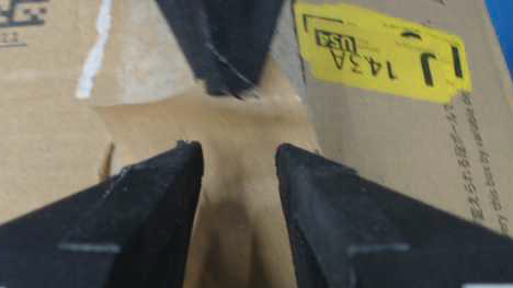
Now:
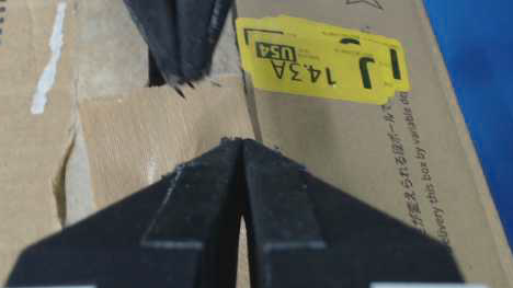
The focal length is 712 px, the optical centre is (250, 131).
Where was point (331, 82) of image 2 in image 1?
[392, 77]
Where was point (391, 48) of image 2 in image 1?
[453, 45]
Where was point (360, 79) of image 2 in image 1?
[421, 75]
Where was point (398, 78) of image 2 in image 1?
[460, 76]
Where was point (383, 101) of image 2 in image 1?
[445, 100]
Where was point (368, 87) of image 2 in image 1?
[430, 84]
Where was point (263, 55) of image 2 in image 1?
[323, 43]
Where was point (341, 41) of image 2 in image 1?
[402, 34]
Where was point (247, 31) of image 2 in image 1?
[306, 17]
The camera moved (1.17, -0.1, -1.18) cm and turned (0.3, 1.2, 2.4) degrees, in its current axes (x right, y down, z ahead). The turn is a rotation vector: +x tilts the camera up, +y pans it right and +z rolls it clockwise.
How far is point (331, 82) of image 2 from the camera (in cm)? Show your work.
Match in image 1: (392, 77)
Lens distortion: small
Without the rotation = (392, 77) rotated by (-0.3, -1.2, -2.4) degrees = (374, 75)
Parallax in x = 374 − 331 = 43 px
Pixels from centre = 374 − 250 = 124 px
Depth = (focal length × move right − pixels from centre × move ahead) ÷ parallax = (712 × 1.17 − 124 × (-1.18)) ÷ 43 = (833.04 − (-146.32)) ÷ 43 = 979.36 ÷ 43 = 22.8 cm
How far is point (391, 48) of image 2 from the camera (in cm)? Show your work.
Match in image 1: (453, 45)
Lens distortion: small
Without the rotation = (453, 45) rotated by (-0.3, -1.2, -2.4) degrees = (433, 41)
Parallax in x = 433 − 391 = 42 px
Pixels from centre = 433 − 250 = 183 px
Depth = (focal length × move right − pixels from centre × move ahead) ÷ parallax = (712 × 1.17 − 183 × (-1.18)) ÷ 42 = (833.04 − (-215.94)) ÷ 42 = 1048.98 ÷ 42 = 25.0 cm
